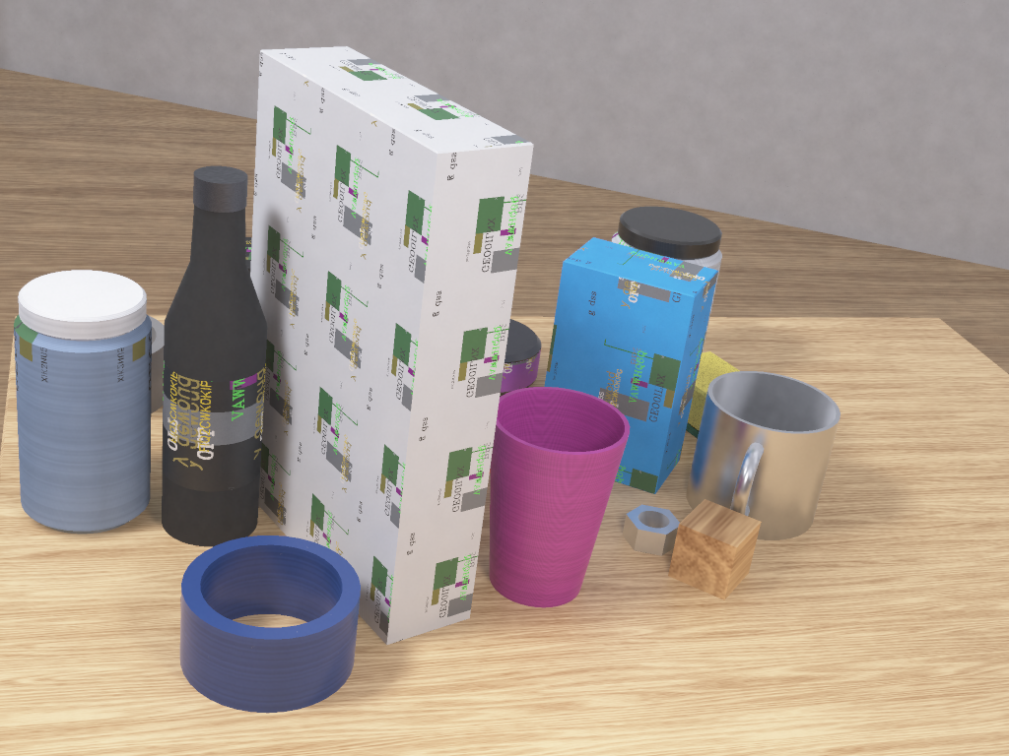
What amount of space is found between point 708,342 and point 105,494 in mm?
584

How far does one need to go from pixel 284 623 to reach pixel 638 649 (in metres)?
0.207

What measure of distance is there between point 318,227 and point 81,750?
0.986ft

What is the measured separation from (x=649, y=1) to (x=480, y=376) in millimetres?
2859

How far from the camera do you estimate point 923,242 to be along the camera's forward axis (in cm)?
348.8

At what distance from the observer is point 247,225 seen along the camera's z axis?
10.176 feet

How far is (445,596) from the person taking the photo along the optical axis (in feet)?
2.628

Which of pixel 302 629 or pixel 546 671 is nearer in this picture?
pixel 302 629

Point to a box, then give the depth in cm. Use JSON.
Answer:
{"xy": [634, 346], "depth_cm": 94.2}

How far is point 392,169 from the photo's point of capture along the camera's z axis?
0.696 metres

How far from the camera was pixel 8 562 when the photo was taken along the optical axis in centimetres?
81.7

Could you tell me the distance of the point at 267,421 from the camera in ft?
2.854

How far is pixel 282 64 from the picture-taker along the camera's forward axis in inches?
30.42

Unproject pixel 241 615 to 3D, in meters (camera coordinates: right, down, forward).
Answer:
(-0.151, 0.137, 0.797)

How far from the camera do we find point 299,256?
796 millimetres

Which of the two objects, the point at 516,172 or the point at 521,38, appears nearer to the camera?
the point at 516,172

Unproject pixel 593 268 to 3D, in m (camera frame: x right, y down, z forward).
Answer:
(0.060, -0.074, 0.934)

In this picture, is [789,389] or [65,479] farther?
[789,389]
